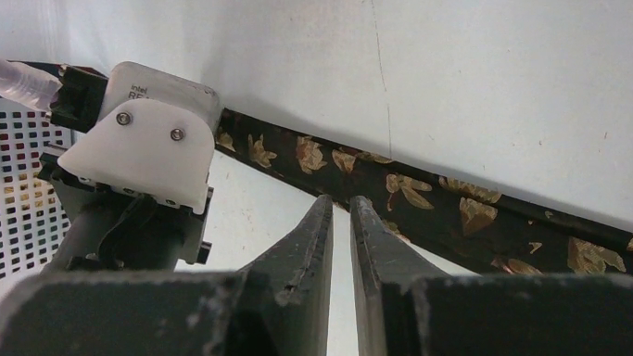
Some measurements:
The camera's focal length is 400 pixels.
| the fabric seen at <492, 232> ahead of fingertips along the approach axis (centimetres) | 2.5 |
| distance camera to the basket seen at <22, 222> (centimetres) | 39.8 |
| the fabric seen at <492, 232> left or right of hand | right |
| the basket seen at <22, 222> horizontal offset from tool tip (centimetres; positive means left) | 32.1 |
